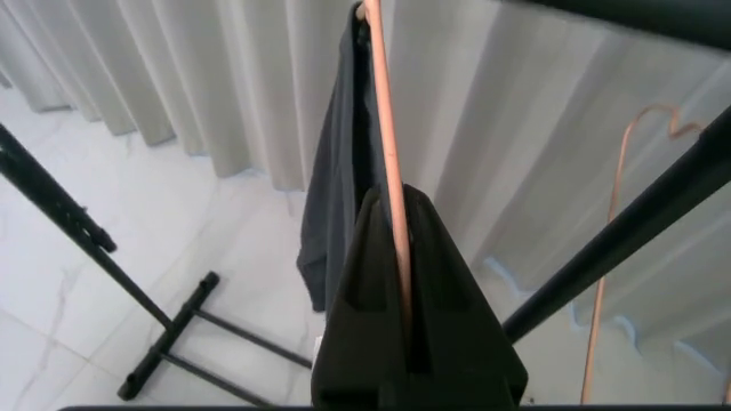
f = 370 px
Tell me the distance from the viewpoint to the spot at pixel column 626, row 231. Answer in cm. 20.4
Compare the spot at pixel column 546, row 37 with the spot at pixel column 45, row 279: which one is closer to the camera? spot at pixel column 546, row 37
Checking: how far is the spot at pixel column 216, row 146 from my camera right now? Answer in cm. 135.2
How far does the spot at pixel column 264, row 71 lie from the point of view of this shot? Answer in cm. 103.2
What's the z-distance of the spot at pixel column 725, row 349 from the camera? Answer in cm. 107.3
